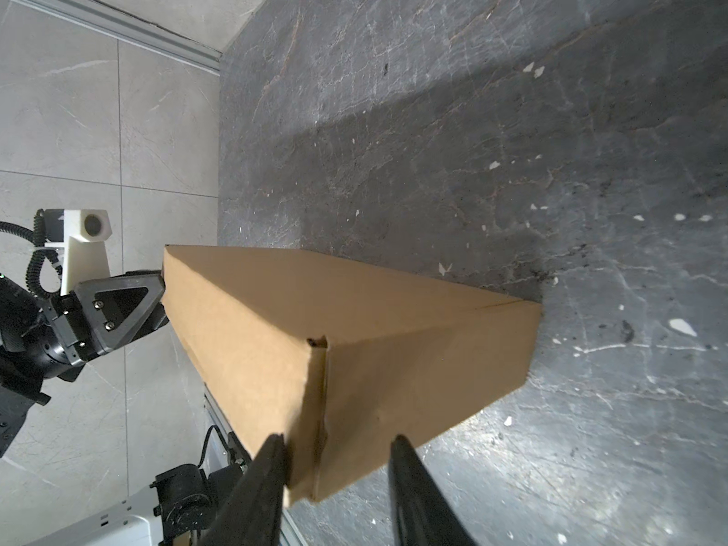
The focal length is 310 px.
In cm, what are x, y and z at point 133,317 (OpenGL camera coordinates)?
(-21.9, -3.9, -27.4)

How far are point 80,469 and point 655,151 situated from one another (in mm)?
987

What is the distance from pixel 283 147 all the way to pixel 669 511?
0.459 metres

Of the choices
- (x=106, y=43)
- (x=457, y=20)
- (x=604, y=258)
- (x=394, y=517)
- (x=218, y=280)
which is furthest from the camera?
(x=106, y=43)

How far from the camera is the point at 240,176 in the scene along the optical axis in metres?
0.544

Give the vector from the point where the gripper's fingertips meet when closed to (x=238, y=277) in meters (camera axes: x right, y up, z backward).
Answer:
(-0.064, 0.048, -0.071)

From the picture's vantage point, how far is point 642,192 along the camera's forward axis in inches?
6.38

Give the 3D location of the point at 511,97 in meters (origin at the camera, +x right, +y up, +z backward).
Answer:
(0.093, 0.105, -0.204)

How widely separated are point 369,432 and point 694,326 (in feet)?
0.518

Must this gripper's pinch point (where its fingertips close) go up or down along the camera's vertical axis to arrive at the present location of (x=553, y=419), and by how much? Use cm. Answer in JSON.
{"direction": "down", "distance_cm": 3.1}

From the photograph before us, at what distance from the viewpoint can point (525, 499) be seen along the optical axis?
0.206m

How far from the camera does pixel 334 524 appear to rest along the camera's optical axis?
0.361 m

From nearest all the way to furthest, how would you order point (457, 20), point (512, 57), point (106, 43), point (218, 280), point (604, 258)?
1. point (218, 280)
2. point (604, 258)
3. point (512, 57)
4. point (457, 20)
5. point (106, 43)

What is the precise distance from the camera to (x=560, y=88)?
185mm

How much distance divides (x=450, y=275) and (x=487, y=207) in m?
0.052

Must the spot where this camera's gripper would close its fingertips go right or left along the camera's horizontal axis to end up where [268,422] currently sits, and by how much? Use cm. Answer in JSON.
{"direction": "left", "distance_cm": 2.5}

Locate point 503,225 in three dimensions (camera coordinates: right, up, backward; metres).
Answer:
(0.091, 0.029, -0.210)

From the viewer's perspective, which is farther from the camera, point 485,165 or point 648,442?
point 485,165

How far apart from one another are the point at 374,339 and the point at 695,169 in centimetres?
16.7

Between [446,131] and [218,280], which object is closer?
[218,280]

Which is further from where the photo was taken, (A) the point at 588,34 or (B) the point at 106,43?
(B) the point at 106,43

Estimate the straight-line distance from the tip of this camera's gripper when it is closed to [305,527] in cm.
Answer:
42.5

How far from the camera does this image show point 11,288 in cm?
27.7

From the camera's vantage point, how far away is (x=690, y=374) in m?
0.153

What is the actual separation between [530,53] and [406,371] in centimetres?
19.9

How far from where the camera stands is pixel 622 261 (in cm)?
16.8

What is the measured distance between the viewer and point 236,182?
0.559 m
